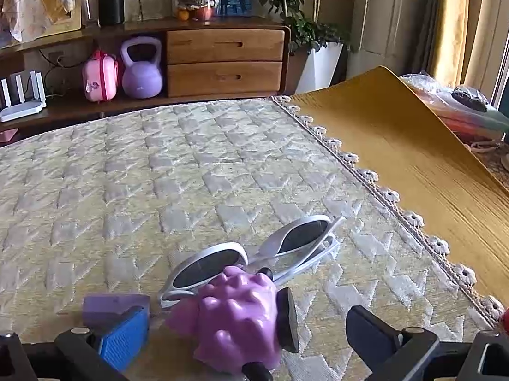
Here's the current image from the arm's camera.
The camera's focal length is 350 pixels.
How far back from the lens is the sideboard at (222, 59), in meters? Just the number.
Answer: 1.328
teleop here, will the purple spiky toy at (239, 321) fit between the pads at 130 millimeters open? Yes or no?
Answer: Yes.
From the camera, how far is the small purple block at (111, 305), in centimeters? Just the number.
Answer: 17.4
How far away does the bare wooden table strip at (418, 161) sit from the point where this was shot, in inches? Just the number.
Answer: 14.4
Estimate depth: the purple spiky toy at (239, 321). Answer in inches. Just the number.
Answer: 5.6
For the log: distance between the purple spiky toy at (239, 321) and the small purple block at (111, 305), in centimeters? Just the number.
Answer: 7.7
